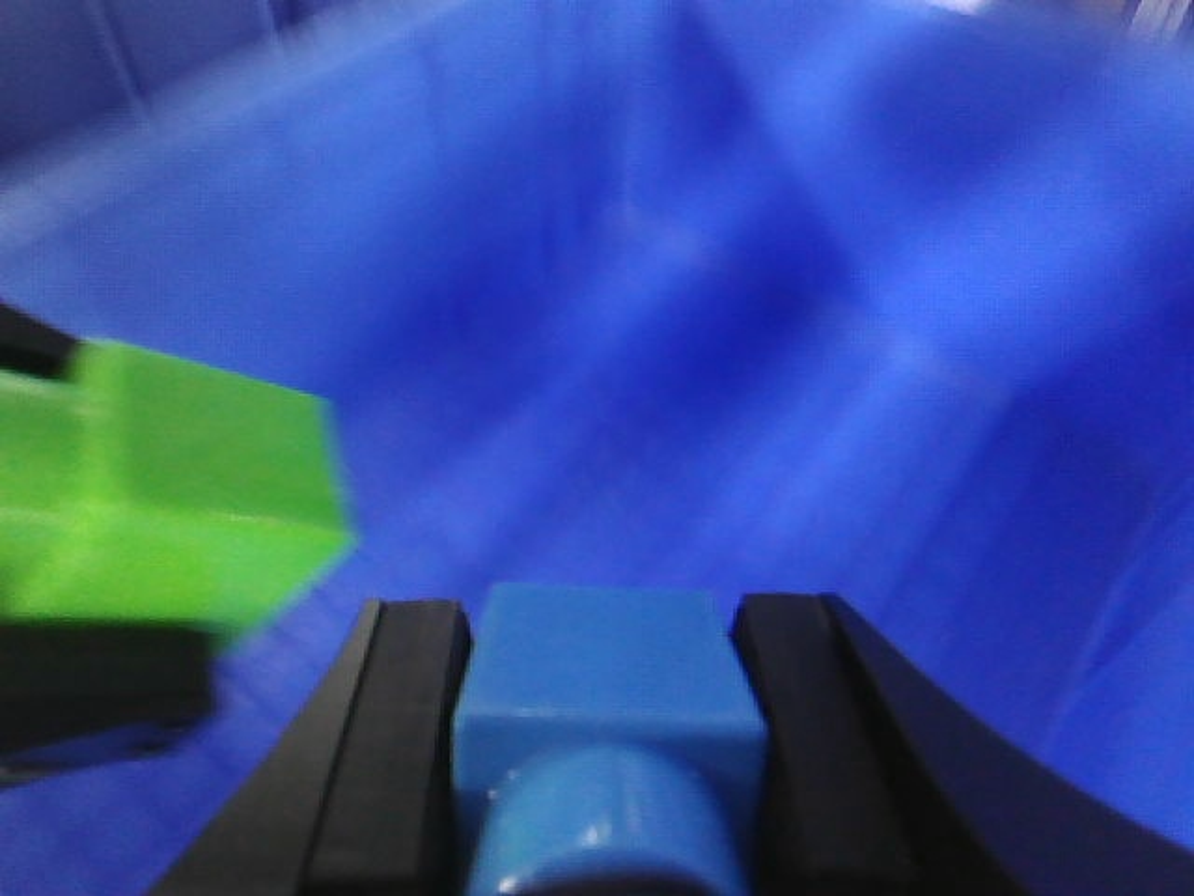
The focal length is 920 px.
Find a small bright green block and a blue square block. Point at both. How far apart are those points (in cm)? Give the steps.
Small bright green block: at (172, 495), depth ≈ 12.9 cm
Blue square block: at (579, 667), depth ≈ 9.1 cm
Difference in the image plane ≈ 5.9 cm
Depth difference = 12.9 - 9.1 = 3.8 cm
Total distance = √(difference in the image plane² + depth difference²) = √(5.9² + 3.8²) = 7.0 cm
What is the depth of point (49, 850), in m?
0.282
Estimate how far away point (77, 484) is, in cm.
12.5
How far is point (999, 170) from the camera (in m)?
0.364
